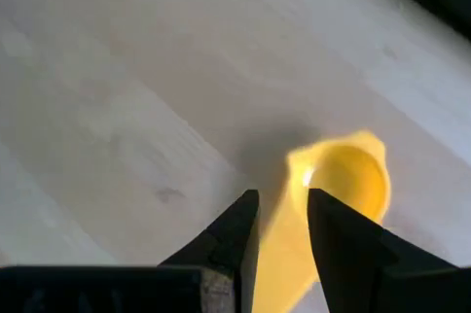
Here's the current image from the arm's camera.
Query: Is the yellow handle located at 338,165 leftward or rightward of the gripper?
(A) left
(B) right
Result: B
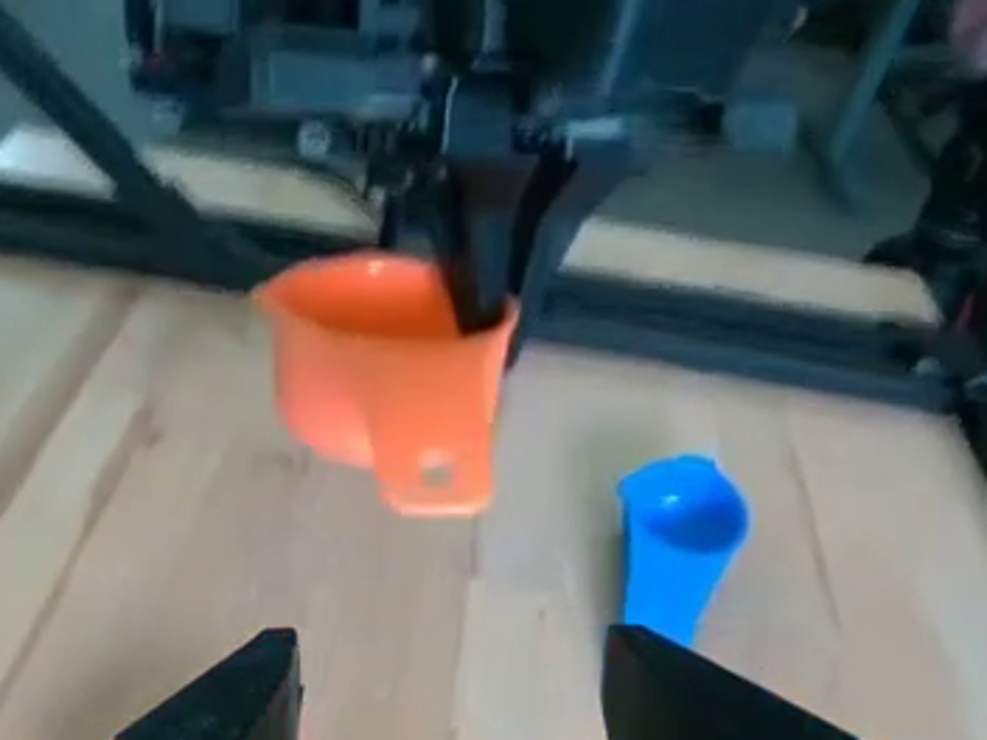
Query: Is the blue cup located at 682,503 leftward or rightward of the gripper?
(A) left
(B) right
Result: B
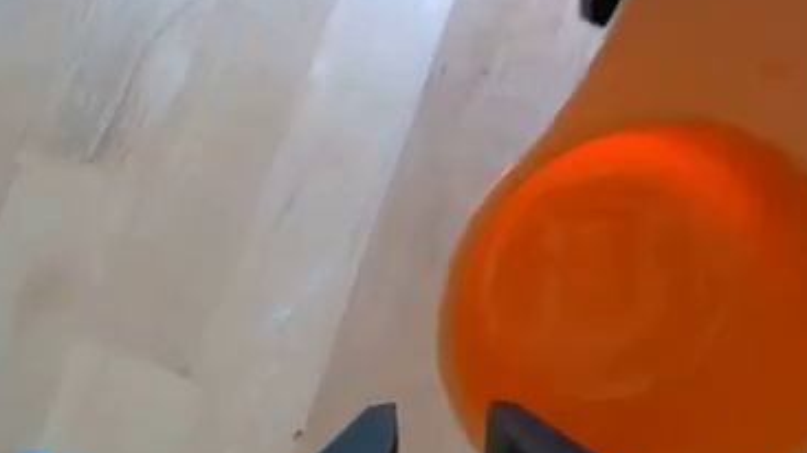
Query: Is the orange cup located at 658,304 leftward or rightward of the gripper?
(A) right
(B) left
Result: A
